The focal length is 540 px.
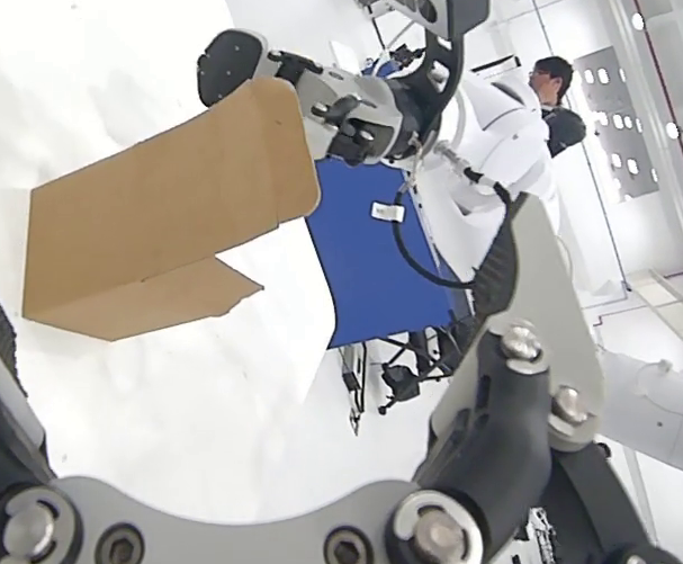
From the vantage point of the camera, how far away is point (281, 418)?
0.578m

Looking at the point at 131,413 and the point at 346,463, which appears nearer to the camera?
the point at 131,413

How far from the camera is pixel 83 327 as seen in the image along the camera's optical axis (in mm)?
303

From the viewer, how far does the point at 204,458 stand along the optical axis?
1.372 feet

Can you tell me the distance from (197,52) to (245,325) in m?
0.333

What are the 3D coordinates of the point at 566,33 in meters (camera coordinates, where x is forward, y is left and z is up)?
(6.788, -2.815, 3.064)

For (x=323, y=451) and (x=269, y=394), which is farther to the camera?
(x=323, y=451)

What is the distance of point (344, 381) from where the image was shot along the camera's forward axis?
3497 millimetres

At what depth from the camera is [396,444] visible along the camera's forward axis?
410.1 centimetres

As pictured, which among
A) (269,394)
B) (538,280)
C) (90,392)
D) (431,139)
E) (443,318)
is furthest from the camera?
(443,318)

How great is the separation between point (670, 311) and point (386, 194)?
22.145 feet

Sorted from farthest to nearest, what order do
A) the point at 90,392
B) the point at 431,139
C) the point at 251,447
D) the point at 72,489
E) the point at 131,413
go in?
the point at 251,447, the point at 431,139, the point at 131,413, the point at 90,392, the point at 72,489

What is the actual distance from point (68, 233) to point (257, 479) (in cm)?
29.8

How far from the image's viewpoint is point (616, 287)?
280.41 inches

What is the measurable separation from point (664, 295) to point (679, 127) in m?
1.974

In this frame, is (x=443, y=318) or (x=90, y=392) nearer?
(x=90, y=392)

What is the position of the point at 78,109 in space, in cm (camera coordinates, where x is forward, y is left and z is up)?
(35.5, 19.1, 12.3)

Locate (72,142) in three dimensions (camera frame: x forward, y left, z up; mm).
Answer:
(343, 187, 94)

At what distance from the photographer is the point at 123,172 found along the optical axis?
275mm

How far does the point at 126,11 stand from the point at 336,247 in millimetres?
983

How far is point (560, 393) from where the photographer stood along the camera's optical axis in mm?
94

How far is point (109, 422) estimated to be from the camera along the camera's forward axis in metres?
0.327

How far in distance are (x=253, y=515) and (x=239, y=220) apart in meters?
0.310
